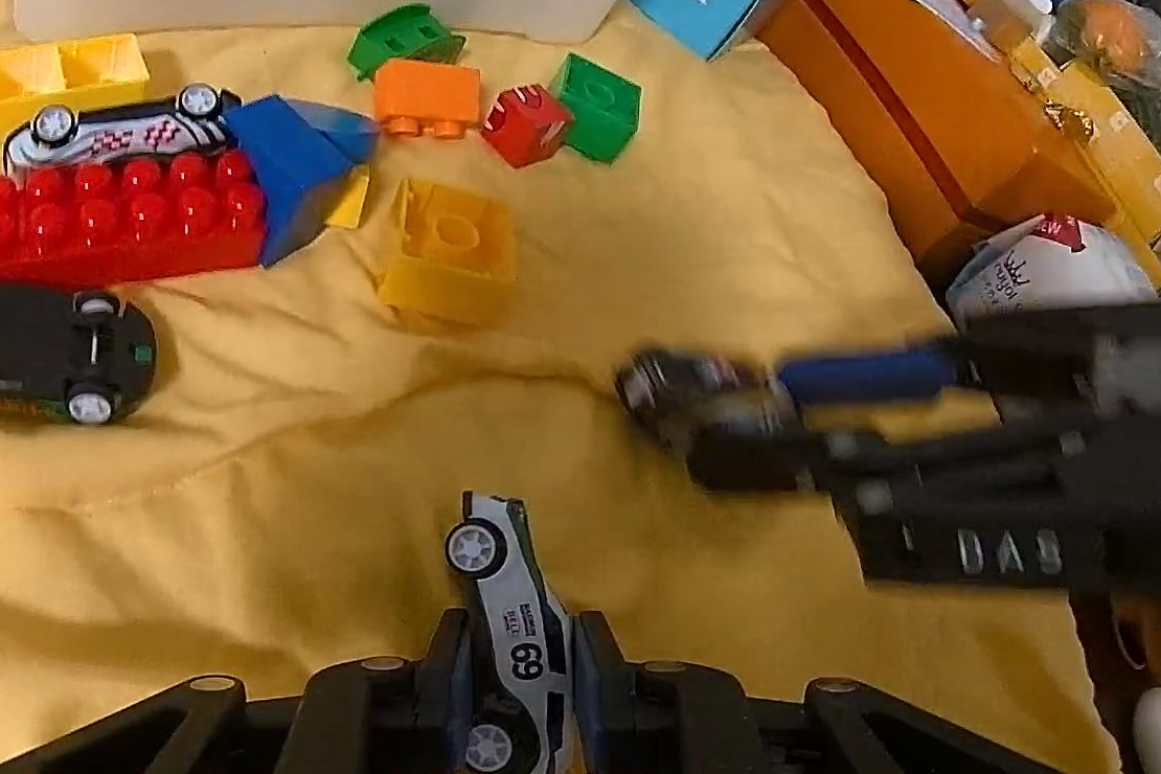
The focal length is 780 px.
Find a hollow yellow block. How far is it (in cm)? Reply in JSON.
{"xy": [451, 246], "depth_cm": 19.5}
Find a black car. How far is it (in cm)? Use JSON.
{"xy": [12, 350], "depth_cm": 13.7}
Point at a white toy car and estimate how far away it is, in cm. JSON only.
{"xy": [514, 633], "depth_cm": 14.3}
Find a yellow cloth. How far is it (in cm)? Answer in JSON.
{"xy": [210, 549], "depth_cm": 15.2}
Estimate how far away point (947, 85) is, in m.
0.320
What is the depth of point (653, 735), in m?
0.097
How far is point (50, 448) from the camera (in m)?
0.140
